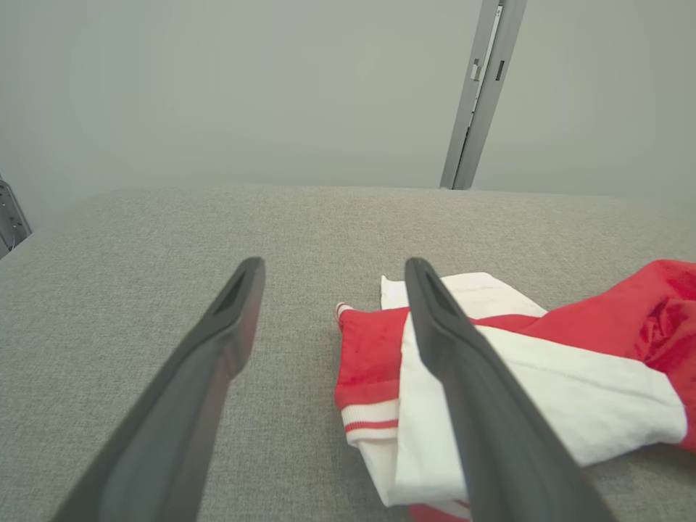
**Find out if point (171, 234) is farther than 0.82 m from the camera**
no

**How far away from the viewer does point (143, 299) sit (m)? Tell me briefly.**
0.269 m, roughly.

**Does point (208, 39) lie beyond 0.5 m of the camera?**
yes

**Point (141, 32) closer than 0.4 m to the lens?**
no

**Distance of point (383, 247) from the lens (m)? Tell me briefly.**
Somewhere near 0.346 m.

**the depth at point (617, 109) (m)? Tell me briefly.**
Approximately 0.732 m.

